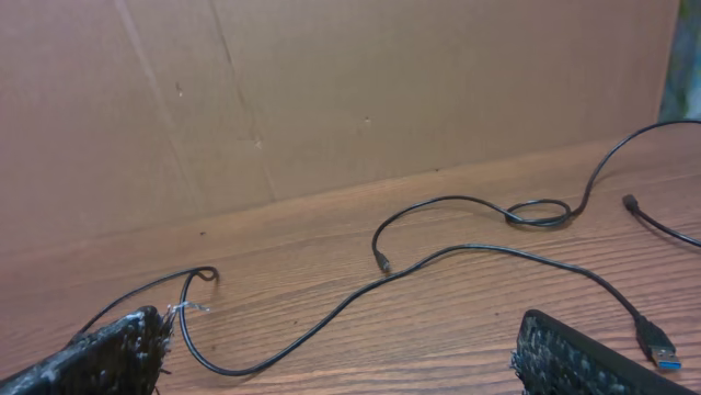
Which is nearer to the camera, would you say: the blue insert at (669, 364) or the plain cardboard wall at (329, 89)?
The blue insert

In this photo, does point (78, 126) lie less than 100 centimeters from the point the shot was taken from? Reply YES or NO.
YES

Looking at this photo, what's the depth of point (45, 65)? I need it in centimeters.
56.4 centimeters

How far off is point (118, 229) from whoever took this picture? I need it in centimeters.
68.9 centimeters

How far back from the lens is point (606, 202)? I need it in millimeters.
427 millimeters

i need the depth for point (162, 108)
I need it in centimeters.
58.9 centimeters

